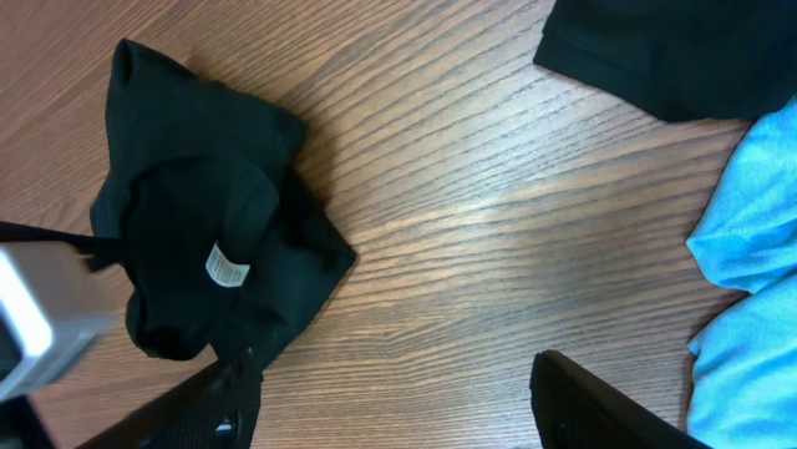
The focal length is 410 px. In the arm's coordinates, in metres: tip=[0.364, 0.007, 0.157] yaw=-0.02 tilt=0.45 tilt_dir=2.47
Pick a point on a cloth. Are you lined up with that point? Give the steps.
Cloth: pixel (742, 241)
Where the gripper would land: (493, 240)
Gap right in the image ≈ 0.120 m
Gap up in the image ≈ 0.011 m
Image right, in the arm's axes = (cos(yaw), sin(yaw)) = (cos(-0.02), sin(-0.02)) = (1.000, -0.020)
Image up, in the arm's axes = (-sin(yaw), cos(yaw)) = (0.020, 1.000)
Move = gap right × image right + gap up × image up = 0.120 × (1.000, -0.020) + 0.011 × (0.020, 1.000) = (0.120, 0.009) m
New position = tip + move = (0.364, 0.007) + (0.120, 0.009) = (0.484, 0.016) m
Length of the move = √(0.120² + 0.009²) = 0.120 m
Lined up (within 0.02 m)? 0.120 ≥ 0.02, so no
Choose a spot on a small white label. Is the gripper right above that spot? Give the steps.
Small white label: pixel (228, 273)
Where the gripper would land: (493, 240)
Gap right in the image ≈ -0.174 m
Gap up in the image ≈ -0.030 m
Image right, in the arm's axes = (cos(yaw), sin(yaw)) = (cos(-0.02), sin(-0.02)) = (1.000, -0.020)
Image up, in the arm's axes = (-sin(yaw), cos(yaw)) = (0.020, 1.000)
Move = gap right × image right + gap up × image up = -0.174 × (1.000, -0.020) + (-0.030) × (0.020, 1.000) = (-0.175, -0.027) m
New position = tip + move = (0.364, 0.007) + (-0.175, -0.027) = (0.189, -0.020) m
Length of the move = √((-0.175)² + (-0.027)²) = 0.177 m
Lined up (within 0.02 m)? 0.177 ≥ 0.02, so no
